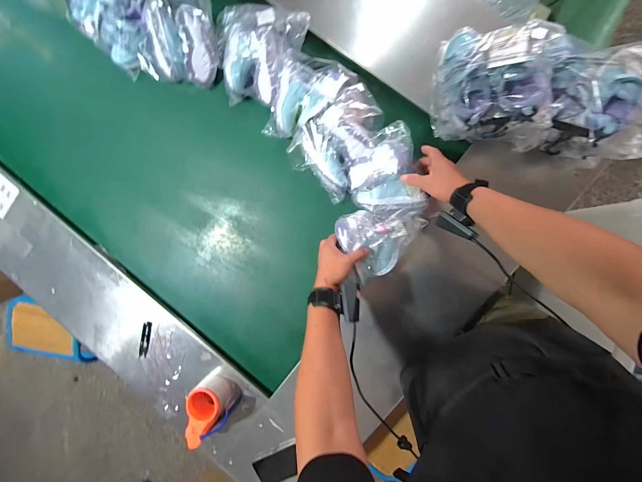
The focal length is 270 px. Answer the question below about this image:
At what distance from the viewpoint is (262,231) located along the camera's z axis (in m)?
0.742

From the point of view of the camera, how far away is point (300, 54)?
620 mm

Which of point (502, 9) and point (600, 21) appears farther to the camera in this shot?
point (502, 9)

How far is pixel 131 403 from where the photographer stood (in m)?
1.613

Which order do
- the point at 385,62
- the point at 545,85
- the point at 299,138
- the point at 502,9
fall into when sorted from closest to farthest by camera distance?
the point at 545,85
the point at 299,138
the point at 385,62
the point at 502,9

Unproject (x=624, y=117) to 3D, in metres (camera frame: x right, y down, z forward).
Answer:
(0.507, -0.206, 0.457)

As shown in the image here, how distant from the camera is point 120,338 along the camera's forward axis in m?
0.773

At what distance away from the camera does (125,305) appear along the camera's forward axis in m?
0.771

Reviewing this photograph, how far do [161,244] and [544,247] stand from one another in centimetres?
86.0

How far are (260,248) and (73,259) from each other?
0.553 m

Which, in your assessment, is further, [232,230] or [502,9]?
[502,9]

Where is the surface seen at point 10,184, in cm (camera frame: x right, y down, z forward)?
(-94.1, -17.3, 83.1)

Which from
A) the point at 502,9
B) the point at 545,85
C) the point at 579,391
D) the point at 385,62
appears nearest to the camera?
the point at 579,391

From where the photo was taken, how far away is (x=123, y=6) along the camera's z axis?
0.670 m

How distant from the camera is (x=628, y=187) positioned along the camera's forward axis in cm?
119.9

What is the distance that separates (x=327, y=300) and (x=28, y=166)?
102.8 centimetres

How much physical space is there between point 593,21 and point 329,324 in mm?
991

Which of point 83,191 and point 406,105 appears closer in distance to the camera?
point 406,105

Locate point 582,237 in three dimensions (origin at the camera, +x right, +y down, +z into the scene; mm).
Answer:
(294, -4, 308)

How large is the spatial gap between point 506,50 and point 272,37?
0.457m

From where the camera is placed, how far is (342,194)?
0.650 m

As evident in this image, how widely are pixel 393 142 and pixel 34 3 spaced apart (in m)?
1.064

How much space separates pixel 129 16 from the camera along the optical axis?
68.1 centimetres
